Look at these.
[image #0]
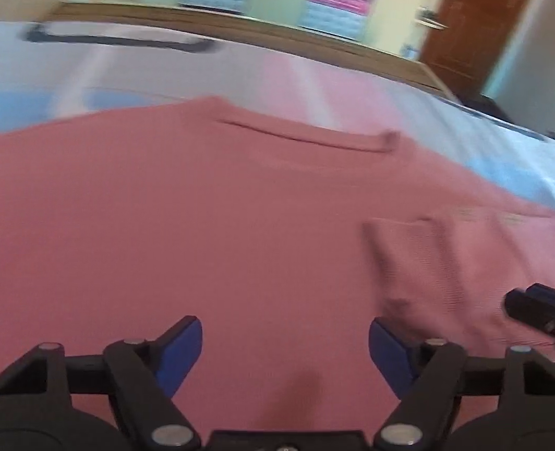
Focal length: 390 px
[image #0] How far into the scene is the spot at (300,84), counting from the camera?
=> 15.6 inches
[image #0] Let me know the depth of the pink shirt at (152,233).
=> 8.2 inches
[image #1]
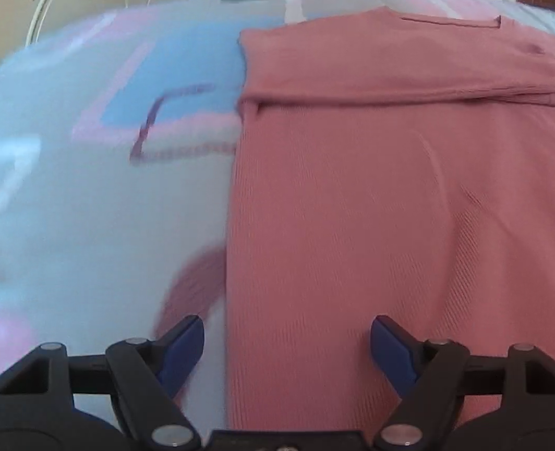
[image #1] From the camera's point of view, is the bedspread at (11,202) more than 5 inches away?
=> yep
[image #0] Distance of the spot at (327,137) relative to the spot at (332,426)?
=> 9.5 inches
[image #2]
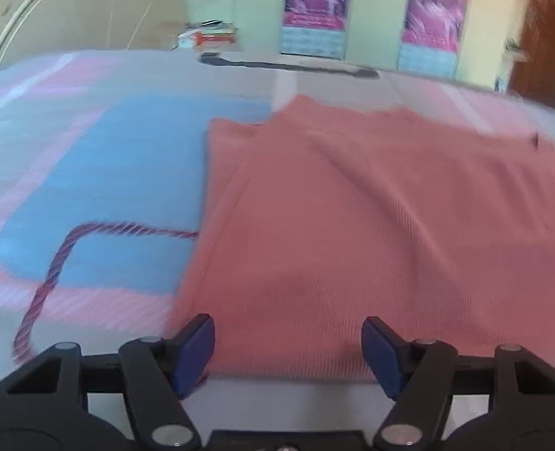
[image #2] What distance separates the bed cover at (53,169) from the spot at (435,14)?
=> 97.7 inches
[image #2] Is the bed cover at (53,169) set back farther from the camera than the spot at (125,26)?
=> nope
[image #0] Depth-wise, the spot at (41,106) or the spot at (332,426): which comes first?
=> the spot at (332,426)
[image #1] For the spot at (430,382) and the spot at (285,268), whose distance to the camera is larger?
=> the spot at (285,268)
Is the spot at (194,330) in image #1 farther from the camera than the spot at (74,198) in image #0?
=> nope
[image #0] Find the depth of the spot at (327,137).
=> 13.0 inches
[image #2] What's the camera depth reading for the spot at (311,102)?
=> 14.5 inches
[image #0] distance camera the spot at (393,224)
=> 10.6 inches
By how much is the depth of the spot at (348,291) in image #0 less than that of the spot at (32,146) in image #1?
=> 3.3 inches
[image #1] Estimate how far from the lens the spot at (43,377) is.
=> 3.1 inches
